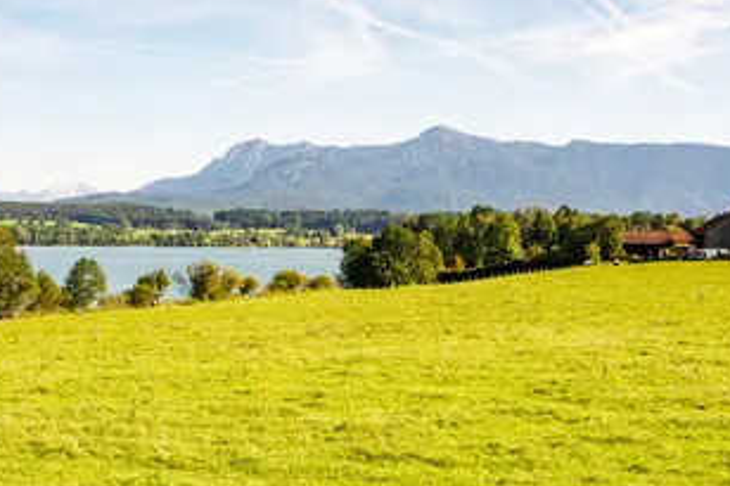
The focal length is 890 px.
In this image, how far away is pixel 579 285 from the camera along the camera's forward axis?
71644 mm

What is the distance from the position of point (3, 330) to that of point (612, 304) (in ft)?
115

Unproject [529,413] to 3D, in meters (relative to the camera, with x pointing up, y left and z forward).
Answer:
(-4.04, -3.84, 22.03)

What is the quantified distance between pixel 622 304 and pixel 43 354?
33.0 m

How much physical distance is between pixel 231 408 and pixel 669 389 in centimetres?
1147

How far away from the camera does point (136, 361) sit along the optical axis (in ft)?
105

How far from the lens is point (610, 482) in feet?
53.5

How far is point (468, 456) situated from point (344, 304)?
4442cm

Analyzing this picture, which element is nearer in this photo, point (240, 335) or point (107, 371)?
point (107, 371)

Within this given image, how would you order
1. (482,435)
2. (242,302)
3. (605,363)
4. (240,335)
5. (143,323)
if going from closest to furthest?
1. (482,435)
2. (605,363)
3. (240,335)
4. (143,323)
5. (242,302)

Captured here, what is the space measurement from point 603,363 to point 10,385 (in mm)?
18587

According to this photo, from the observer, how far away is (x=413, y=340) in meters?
37.7

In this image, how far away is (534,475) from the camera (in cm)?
1672

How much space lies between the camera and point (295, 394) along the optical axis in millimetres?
24515

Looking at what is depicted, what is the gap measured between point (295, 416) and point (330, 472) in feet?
16.2

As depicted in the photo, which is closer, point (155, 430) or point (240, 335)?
point (155, 430)

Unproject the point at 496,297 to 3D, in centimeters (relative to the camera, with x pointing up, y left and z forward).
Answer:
(-370, -884, 6280)

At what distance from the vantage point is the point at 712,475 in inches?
664

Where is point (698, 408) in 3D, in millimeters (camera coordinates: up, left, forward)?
(-3898, -7782, 22411)

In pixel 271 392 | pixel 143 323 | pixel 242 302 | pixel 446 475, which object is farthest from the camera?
pixel 242 302

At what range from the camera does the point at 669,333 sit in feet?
125

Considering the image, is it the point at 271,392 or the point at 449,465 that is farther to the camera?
the point at 271,392

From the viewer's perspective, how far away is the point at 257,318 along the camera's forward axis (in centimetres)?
5178
